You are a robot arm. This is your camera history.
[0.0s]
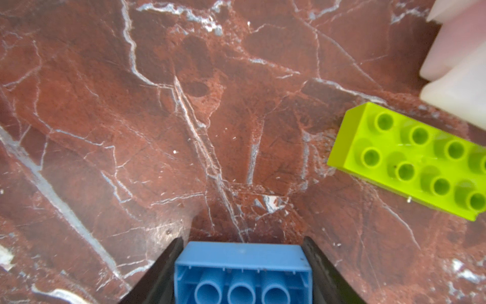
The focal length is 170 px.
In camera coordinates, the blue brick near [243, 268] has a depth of 7.8 centimeters.
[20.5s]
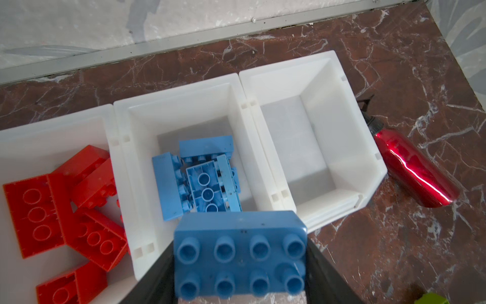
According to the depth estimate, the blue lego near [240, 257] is 7.7 centimeters from the camera.
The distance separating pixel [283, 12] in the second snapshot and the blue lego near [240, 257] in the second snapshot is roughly 38.6 centimeters.
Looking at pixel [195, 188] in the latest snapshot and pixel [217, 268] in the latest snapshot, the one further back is pixel [195, 188] in the latest snapshot.
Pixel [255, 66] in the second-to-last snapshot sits 10.2 centimeters from the camera.
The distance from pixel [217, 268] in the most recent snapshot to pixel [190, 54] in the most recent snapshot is 27.2 centimeters.
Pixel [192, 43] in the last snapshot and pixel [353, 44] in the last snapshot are 28.6 centimeters apart.
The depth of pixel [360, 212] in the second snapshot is 25.0 centimeters.
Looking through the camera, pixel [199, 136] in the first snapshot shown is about 10.4 centimeters away.
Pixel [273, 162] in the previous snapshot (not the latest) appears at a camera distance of 10.1 centimeters.
